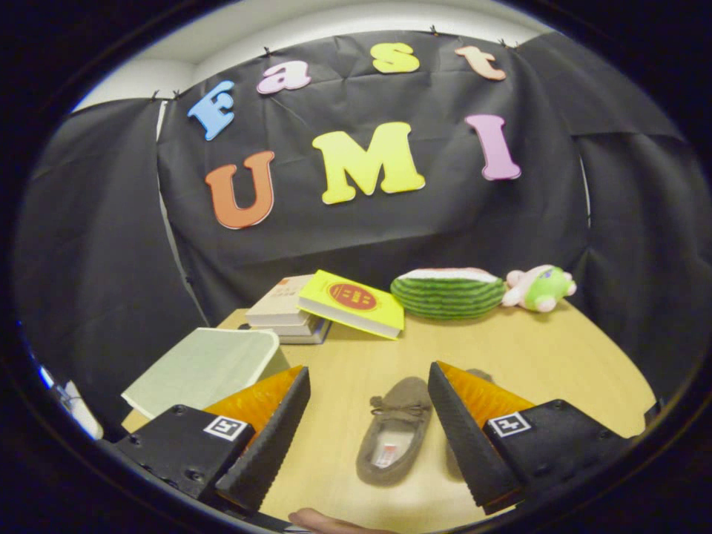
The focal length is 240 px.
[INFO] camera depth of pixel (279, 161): 76.5cm
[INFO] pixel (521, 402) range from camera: 7.5cm
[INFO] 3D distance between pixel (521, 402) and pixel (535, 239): 89.4cm
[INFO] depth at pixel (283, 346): 57.3cm
